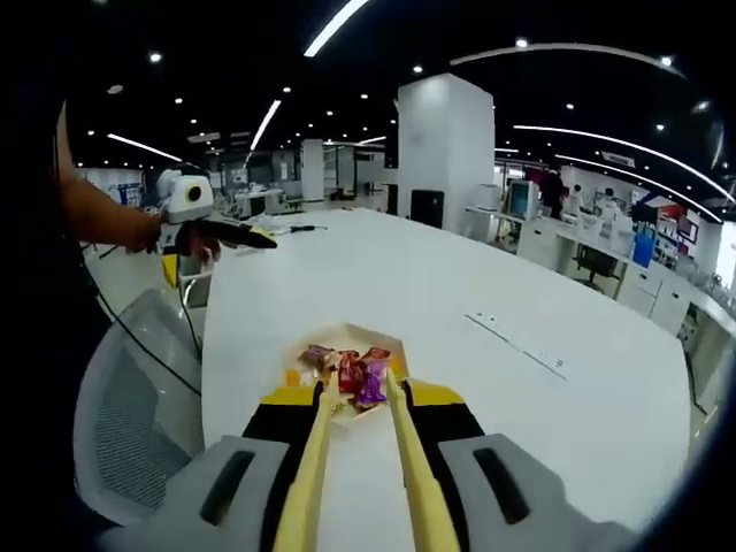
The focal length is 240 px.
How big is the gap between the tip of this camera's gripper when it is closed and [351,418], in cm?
21.6

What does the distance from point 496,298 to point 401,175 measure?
315.7 centimetres

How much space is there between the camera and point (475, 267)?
2.717 ft

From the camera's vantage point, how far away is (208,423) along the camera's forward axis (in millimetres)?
256

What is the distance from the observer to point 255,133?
5056 mm

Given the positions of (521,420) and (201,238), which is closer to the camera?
(521,420)

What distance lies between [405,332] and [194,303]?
1.470m

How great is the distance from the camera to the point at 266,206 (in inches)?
214.20

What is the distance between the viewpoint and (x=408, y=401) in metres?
0.086

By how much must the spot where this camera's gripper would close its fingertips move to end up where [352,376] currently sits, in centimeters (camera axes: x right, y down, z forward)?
(-3.0, 9.7, 22.3)

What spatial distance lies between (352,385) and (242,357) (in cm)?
22.4

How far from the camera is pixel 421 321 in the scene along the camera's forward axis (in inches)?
20.58

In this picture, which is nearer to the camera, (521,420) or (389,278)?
(521,420)

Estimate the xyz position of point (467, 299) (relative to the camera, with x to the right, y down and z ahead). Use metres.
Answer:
(0.275, 0.060, 0.609)

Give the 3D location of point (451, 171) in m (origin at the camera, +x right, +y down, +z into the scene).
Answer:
(1.057, -1.285, 2.640)

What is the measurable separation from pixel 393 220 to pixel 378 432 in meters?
1.467

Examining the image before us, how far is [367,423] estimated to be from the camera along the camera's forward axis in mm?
292

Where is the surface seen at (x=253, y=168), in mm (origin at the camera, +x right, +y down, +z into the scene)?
(-2934, -2873, 5493)

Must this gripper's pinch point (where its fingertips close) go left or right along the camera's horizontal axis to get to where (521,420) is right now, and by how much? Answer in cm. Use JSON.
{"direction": "right", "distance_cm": 22.4}

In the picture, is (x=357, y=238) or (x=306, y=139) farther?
(x=306, y=139)

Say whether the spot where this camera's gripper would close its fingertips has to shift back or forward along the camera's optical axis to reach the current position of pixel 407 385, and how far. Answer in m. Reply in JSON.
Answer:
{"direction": "back", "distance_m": 0.029}

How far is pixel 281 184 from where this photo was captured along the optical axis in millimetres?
5871

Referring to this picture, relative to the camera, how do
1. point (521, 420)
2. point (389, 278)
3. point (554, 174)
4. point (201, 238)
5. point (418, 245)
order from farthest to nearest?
point (554, 174) → point (418, 245) → point (389, 278) → point (201, 238) → point (521, 420)

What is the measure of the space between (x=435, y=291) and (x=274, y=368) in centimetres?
46.1

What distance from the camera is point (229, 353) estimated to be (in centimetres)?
40.6

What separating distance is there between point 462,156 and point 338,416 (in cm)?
317.9

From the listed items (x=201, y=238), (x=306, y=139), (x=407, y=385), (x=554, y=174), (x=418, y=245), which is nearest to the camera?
(x=407, y=385)
